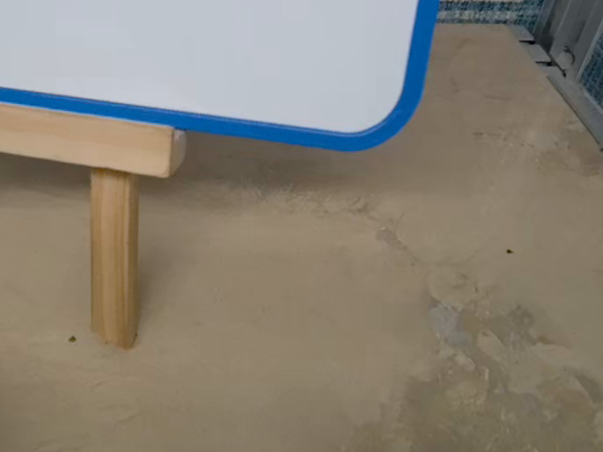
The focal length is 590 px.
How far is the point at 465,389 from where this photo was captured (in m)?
0.244

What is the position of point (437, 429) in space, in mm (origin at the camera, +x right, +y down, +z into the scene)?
(45, 66, 230)

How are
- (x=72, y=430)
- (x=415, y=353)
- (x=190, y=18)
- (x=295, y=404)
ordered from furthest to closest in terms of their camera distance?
(x=415, y=353) > (x=295, y=404) > (x=72, y=430) > (x=190, y=18)

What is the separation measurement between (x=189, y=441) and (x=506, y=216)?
0.620ft

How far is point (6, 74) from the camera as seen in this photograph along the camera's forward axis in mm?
185

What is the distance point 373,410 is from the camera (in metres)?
0.231

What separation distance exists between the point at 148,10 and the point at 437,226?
178 mm

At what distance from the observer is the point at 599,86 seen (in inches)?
19.30

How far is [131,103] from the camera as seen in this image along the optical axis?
7.36 inches

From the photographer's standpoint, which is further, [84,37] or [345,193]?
[345,193]

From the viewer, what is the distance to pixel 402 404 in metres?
0.234

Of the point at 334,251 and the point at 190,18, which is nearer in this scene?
the point at 190,18

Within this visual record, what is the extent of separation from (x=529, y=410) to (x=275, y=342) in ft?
0.308

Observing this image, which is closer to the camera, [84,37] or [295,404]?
[84,37]

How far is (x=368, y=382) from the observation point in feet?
0.784

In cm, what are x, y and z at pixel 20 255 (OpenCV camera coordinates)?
(-12.8, 1.2, 25.2)

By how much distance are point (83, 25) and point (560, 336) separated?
0.219m

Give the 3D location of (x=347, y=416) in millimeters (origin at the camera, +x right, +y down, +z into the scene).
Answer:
(14, 63, 227)

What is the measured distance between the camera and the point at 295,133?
189 mm

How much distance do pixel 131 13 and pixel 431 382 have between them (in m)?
0.168

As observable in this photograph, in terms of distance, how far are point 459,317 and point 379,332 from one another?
0.119ft

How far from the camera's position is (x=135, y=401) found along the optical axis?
0.216m

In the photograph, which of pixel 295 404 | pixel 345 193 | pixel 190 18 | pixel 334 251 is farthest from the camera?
pixel 345 193
